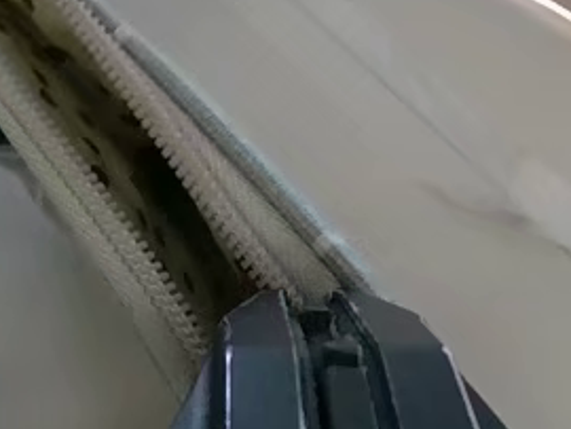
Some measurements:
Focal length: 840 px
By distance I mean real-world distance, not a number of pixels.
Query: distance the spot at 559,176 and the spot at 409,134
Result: Approx. 0.059 metres.
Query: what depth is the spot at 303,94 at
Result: Approx. 0.301 metres.
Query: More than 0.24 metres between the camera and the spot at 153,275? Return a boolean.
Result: False
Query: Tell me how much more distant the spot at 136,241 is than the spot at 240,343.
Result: Approx. 0.032 metres.
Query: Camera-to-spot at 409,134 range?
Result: Approx. 0.303 metres.
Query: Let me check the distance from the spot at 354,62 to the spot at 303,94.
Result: Approx. 0.034 metres.
